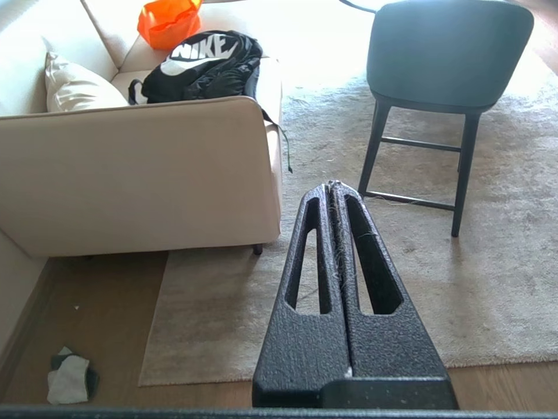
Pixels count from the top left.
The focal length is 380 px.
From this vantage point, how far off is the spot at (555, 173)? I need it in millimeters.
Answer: The depth is 1484 millimeters.
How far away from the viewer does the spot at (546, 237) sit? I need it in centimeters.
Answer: I'd estimate 128.5 centimeters.
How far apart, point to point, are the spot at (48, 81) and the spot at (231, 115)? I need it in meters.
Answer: About 0.636 meters apart.
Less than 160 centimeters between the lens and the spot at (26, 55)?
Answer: Yes
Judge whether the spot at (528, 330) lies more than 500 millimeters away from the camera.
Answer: Yes
